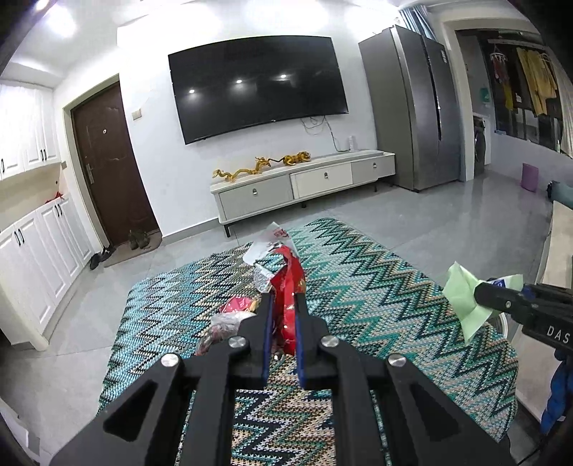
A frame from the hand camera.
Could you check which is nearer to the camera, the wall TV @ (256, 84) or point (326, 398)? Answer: point (326, 398)
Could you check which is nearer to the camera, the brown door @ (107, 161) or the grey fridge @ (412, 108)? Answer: the grey fridge
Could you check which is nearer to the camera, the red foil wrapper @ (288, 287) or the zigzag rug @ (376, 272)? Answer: the red foil wrapper
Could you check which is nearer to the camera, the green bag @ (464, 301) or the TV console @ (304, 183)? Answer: the green bag
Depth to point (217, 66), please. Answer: 52.8 in
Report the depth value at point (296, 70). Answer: 60.9 in
